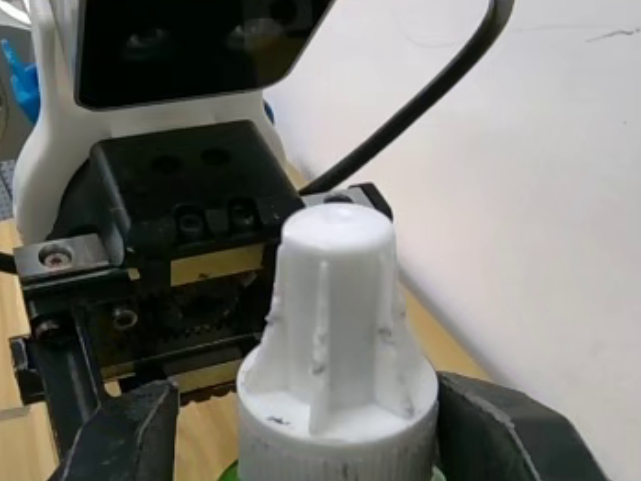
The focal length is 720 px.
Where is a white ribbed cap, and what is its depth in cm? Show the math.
Location: (333, 384)
Endpoints: (237, 377), (436, 377)
Size in pixels = 436 − 237 = 199 px
Real size ≈ 2.6 cm
Depth = focal length × real size ÷ size in pixels = 720 × 2.6 ÷ 199 = 9.4 cm
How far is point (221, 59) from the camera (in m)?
0.127
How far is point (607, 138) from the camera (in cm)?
29.2
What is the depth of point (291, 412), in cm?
9.1
